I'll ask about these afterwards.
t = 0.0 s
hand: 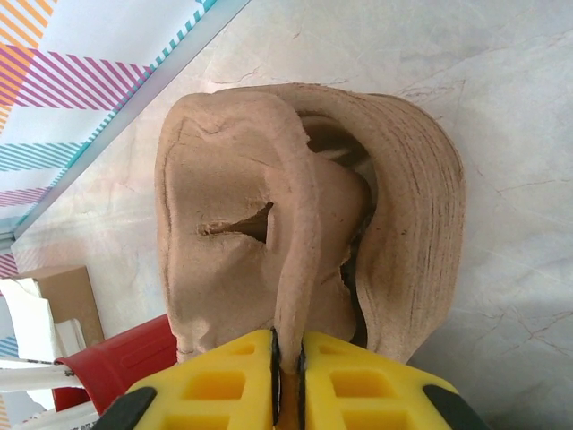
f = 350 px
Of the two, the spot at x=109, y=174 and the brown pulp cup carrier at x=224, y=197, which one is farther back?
The spot at x=109, y=174 is further away.

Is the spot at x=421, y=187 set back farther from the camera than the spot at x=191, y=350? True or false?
False

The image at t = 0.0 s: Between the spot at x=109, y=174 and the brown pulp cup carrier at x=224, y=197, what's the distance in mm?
Somewhere around 294 millimeters.

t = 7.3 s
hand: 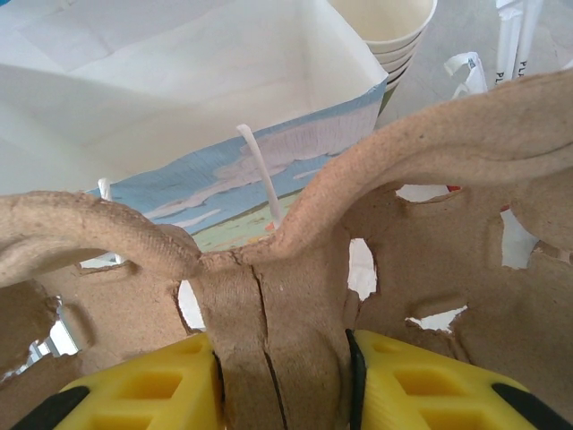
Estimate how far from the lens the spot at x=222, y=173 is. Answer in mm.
Looks like 180 millimeters.

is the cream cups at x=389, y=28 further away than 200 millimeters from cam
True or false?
True

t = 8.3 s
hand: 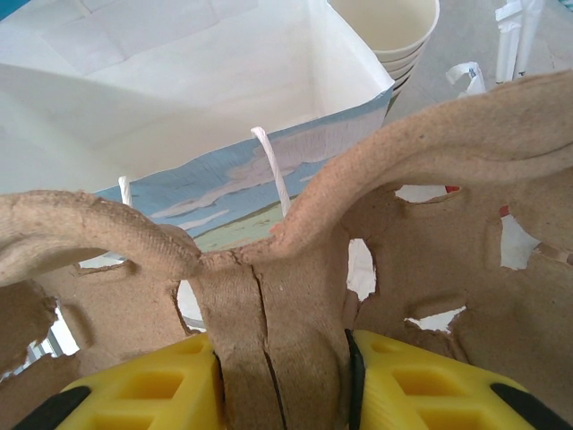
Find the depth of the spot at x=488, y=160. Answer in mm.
Roughly 69 millimeters from the viewpoint.

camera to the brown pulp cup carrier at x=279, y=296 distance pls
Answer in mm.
68 millimeters, roughly.

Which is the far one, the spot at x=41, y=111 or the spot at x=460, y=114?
The farther one is the spot at x=41, y=111.

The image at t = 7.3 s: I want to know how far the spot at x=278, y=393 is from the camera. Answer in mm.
Roughly 73 millimeters from the viewpoint.

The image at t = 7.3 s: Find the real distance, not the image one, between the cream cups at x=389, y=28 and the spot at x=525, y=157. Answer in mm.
approx 293 millimeters

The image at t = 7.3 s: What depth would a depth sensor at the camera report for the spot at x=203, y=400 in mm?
It's about 64 millimeters away.

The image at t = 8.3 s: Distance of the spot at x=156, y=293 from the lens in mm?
The depth is 85 millimeters.

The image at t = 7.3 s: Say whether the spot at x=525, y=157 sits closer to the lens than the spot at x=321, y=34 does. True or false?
True

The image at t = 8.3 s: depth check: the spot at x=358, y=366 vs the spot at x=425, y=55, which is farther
The spot at x=425, y=55 is farther.

